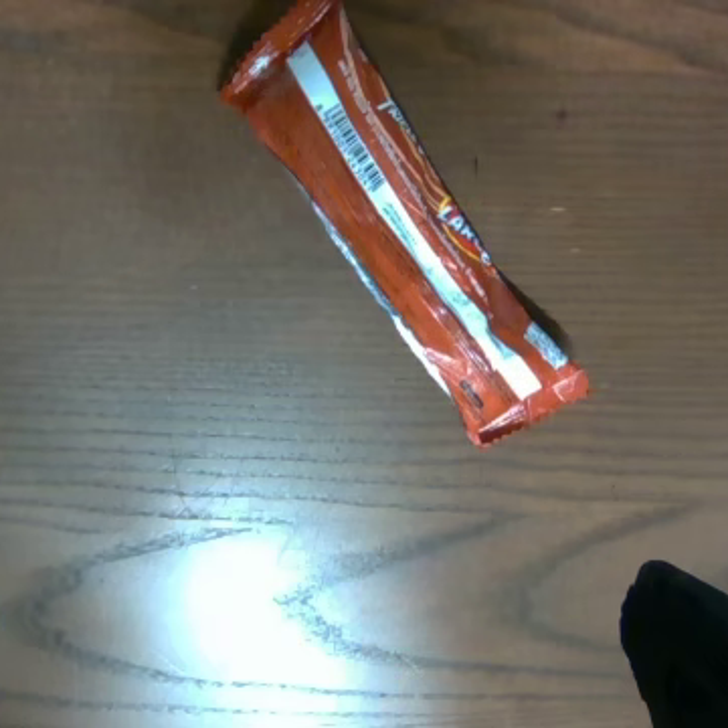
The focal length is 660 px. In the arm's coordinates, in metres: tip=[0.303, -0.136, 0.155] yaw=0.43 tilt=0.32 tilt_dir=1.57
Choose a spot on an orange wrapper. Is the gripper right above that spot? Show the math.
Orange wrapper: pixel (308, 89)
Going straight down, the gripper lands at: (242, 380)
Gap right in the picture ≈ 0.023 m
Gap up in the picture ≈ 0.105 m
Picture right, in the arm's axes = (cos(yaw), sin(yaw)) = (cos(0.43), sin(0.43)) = (0.909, 0.417)
Picture up, in the arm's axes = (-sin(yaw), cos(yaw)) = (-0.417, 0.909)
Move = gap right × picture right + gap up × picture up = 0.023 × (0.909, 0.417) + 0.105 × (-0.417, 0.909) = (-0.023, 0.105) m
Target = tip + move = (0.303, -0.136) + (-0.023, 0.105) = (0.280, -0.031) m
Length of the move = √((-0.023)² + 0.105²) = 0.107 m
Lined up (within 0.02 m)? 0.107 ≥ 0.02, so no
